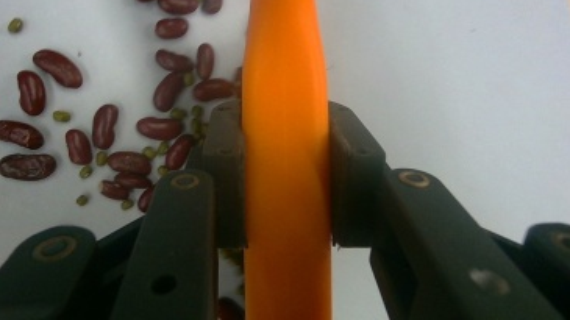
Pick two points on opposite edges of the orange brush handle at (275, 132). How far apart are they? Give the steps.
Real size ≈ 1.8 cm
Endpoints: (244, 133), (327, 131)
Size in the image = √((327 − 244)² + (133 − 131)²) = 83 px
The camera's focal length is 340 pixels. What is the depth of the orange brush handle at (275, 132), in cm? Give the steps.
Distance from the camera = focal length × real size ÷ size in the image = 340 × 1.8 ÷ 83 = 7.4 cm
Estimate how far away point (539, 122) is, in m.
0.216
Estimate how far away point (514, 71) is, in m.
0.208
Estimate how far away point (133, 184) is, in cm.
13.1
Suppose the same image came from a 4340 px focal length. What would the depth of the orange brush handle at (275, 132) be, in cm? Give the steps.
Distance from the camera = focal length × real size ÷ size in the image = 4340 × 1.8 ÷ 83 = 94.1 cm
